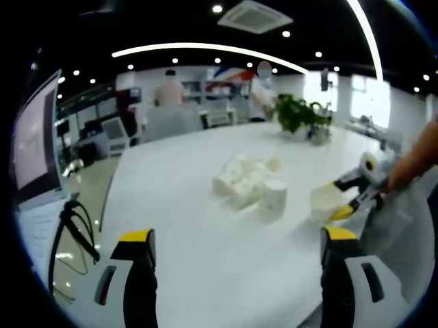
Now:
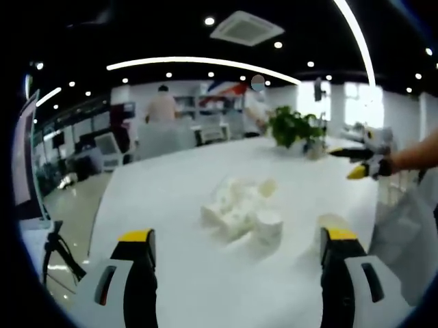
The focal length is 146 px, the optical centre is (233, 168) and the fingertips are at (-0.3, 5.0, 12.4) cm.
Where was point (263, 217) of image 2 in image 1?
[270, 184]
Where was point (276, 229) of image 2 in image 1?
[282, 196]
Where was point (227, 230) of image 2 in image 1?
[237, 198]
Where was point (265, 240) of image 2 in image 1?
[272, 205]
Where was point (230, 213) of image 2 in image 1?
[240, 183]
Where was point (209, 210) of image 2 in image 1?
[220, 180]
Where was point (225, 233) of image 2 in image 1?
[234, 201]
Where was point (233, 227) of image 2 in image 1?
[242, 196]
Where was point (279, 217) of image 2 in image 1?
[284, 185]
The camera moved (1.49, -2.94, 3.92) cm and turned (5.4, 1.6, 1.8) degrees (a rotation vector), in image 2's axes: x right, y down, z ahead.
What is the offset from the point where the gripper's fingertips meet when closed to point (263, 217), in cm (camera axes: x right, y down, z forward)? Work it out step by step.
Match in image 1: (270, 184)
Lens distortion: too large to triangulate
Depth by eye ≈ 25.7 cm
Right of the camera ≈ 5.4 cm
Down from the camera ≈ 9.1 cm
Offset = (right, down, depth) - fingertips = (5.4, 9.1, 25.7) - (-0.3, 5.0, 12.4) = (5.7, 4.1, 13.3) cm
Is that point where the fingertips would close? no
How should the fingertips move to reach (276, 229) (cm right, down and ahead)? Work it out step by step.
Match in image 1: (282, 196)
Lens distortion: too large to triangulate
Depth by eye ≈ 24.1 cm
Right of the camera ≈ 7.8 cm
Down from the camera ≈ 11.2 cm
Offset = (right, down, depth) - fingertips = (7.8, 11.2, 24.1) - (-0.3, 5.0, 12.4) = (8.1, 6.2, 11.7) cm
Is that point where the fingertips would close? no
